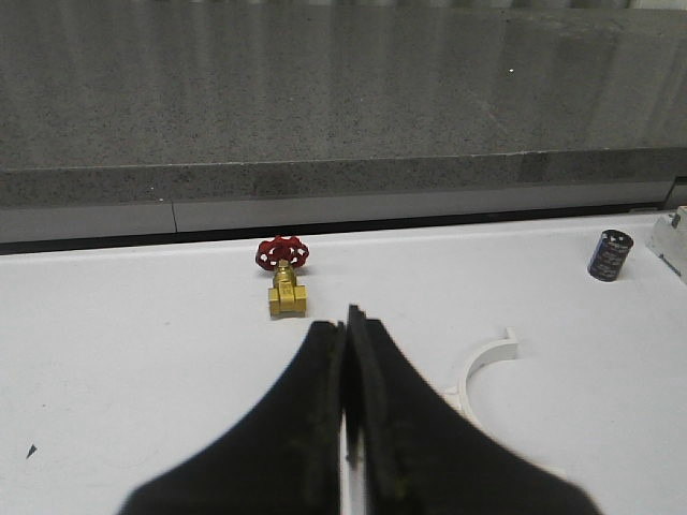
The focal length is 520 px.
Prompt: I'm trying to tell which is farther from the camera, the point at (139, 373) or the point at (498, 220). Answer in a sentence.
Response: The point at (498, 220) is deeper.

Prompt: Which object lies further away from the lens, the point at (516, 221) or the point at (193, 276)? Answer in a sentence.
Response: The farther one is the point at (516, 221).

Prompt: Give me the depth of the point at (23, 144). A rough figure will do. Tell me briefly.
Response: Estimated at 52 cm.

Prompt: Straight-line distance, the point at (23, 144) to the point at (139, 373)? A rough figure will do. Answer in a sentence.
Response: That's roughly 27 cm.

Prompt: For this image, determine the depth of the point at (231, 270). A rough figure will do. Tell me briefly.
Response: Roughly 53 cm.

Prompt: Please tell me the depth of the point at (472, 310) as seen from the camera. A rough figure will do. Answer in a sentence.
Response: I'd estimate 49 cm.

Prompt: what is distance between the point at (498, 220) and the point at (231, 270)
A rough figure will do. Answer in a sentence.
Response: The distance is about 31 cm.

